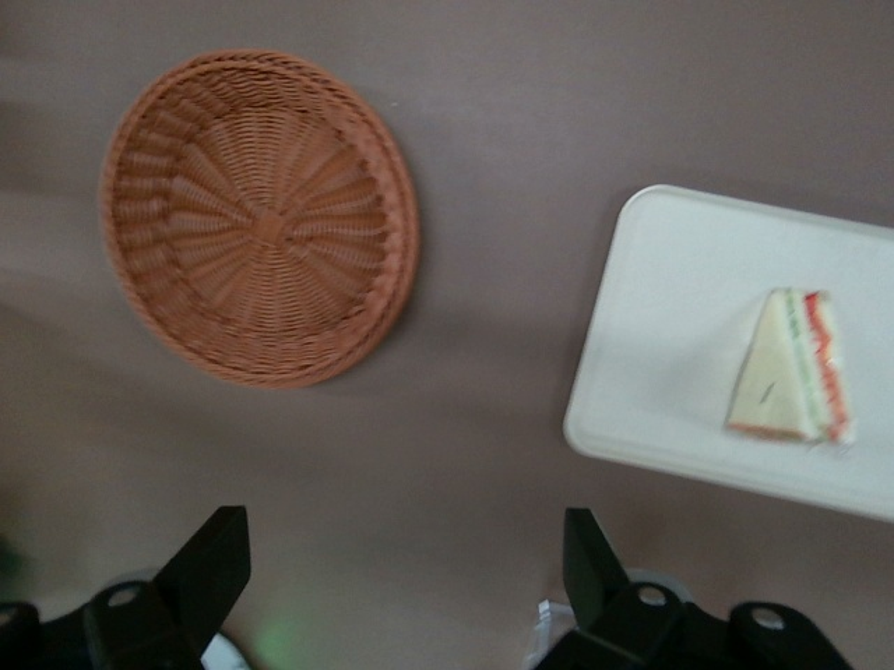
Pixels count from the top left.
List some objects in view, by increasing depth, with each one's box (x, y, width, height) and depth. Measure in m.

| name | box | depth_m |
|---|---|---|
| white tray | [564, 186, 330, 335] | 0.501 |
| brown wicker basket | [102, 50, 317, 337] | 0.515 |

